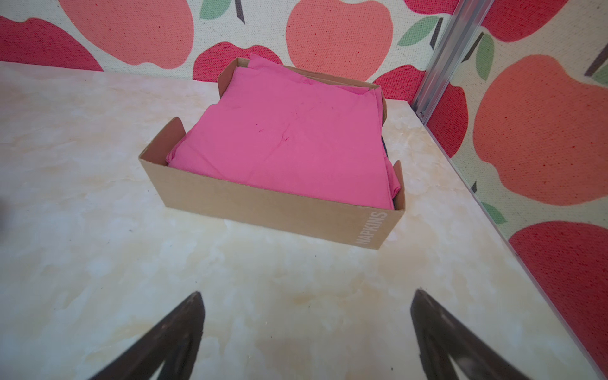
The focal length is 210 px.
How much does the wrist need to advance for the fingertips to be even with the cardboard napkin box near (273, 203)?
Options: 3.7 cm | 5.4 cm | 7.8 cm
7.8 cm
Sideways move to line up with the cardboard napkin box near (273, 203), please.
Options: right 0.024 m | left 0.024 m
left 0.024 m
